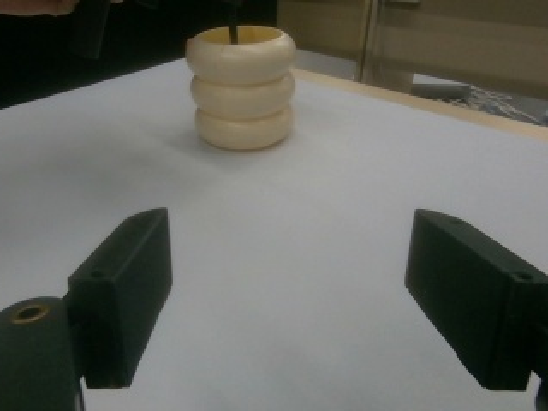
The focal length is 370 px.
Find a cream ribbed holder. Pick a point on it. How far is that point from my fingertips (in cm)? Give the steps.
Where the fingertips would meet: pixel (284, 227), depth ≈ 11.2 cm
Cream ribbed holder: pixel (244, 84), depth ≈ 32.4 cm
Ahead = object depth − fingertip depth = 32.4 − 11.2 = 21.2 cm
Right of the fingertips ≈ -1.8 cm
Down from the fingertips ≈ -11.2 cm
Total distance = √(ahead² + right² + down²) = √(21.2² + (-1.8)² + (-11.2)²) = 24.0 cm
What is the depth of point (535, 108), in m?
1.865
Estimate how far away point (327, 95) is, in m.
0.483
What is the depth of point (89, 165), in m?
0.348
